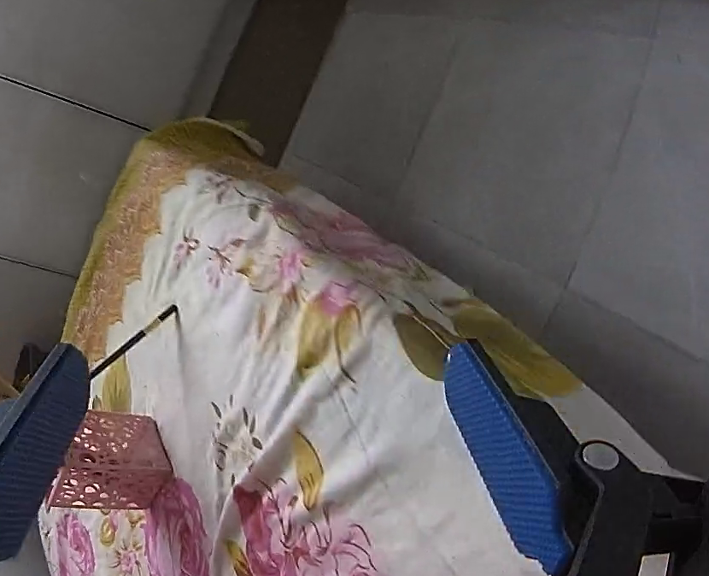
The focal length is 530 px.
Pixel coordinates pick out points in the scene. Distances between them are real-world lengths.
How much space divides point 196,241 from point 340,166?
0.42 m

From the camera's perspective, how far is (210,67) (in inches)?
45.49

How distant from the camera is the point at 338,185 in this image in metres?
0.84

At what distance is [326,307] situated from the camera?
322mm

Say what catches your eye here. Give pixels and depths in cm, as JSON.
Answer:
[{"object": "floral cloth", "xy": [364, 414], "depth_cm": 28.3}]

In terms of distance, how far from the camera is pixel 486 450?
10.4 cm

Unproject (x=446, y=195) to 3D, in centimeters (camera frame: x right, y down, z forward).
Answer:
(12.1, -11.8, 67.6)

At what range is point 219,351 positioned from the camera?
1.331 ft

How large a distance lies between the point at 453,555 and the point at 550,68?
1.842 feet

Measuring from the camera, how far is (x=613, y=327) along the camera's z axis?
1.610 ft

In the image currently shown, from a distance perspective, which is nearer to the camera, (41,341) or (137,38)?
(137,38)

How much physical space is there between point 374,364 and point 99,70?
3.415 feet

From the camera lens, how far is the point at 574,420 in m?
0.24

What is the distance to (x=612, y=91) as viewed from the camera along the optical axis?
51.7 centimetres

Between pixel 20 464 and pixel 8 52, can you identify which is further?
pixel 8 52

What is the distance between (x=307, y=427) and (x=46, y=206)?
1.03m

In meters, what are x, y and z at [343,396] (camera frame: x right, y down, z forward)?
(-0.005, 0.062, 0.297)

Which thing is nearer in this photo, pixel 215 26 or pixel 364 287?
pixel 364 287
